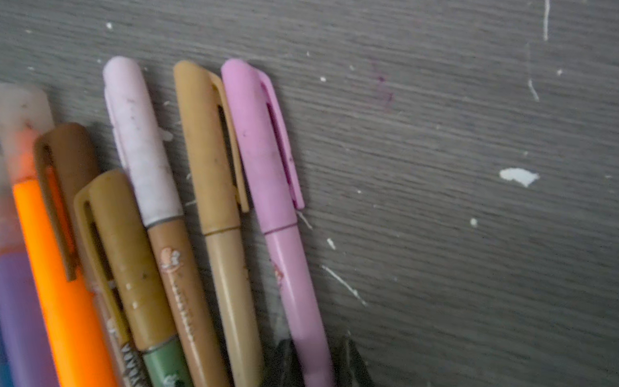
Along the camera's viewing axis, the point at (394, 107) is 4.0 inches out.
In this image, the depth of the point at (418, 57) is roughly 4.0 inches.
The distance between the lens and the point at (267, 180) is 3.7 inches.
